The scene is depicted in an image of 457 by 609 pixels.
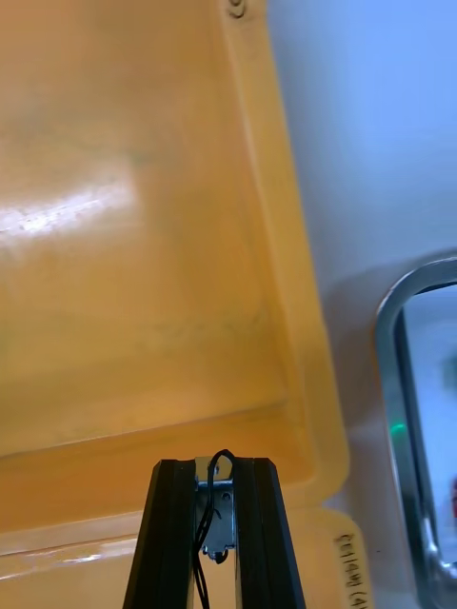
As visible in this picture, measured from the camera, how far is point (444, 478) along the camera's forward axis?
252 millimetres

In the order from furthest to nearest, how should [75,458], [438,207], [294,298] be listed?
[75,458], [438,207], [294,298]

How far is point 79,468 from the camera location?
236mm

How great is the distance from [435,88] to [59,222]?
0.720ft

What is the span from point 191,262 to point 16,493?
179mm

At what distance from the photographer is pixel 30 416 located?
0.254 metres

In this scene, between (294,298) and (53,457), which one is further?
(53,457)

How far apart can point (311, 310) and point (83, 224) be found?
0.464 feet

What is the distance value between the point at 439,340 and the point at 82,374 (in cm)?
22.6

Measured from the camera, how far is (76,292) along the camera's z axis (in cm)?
22.9

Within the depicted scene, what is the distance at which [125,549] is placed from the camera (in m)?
0.198

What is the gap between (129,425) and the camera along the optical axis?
0.829 feet

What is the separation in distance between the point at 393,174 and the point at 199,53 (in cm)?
12.3

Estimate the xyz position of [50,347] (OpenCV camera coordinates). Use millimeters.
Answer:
(-108, 34, 240)

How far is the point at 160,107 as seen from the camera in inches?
7.88

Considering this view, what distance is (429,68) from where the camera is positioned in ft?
0.632

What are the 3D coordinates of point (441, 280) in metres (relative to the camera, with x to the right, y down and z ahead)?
(0.113, -0.008, 0.189)

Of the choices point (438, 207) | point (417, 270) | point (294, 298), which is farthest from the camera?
point (438, 207)

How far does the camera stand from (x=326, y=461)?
17.7 cm

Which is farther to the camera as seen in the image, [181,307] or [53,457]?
[53,457]

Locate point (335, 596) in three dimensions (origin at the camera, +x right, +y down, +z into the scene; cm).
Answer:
(6.3, 16.3, 20.0)

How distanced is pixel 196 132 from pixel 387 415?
0.623 ft

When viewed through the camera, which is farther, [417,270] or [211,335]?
[211,335]
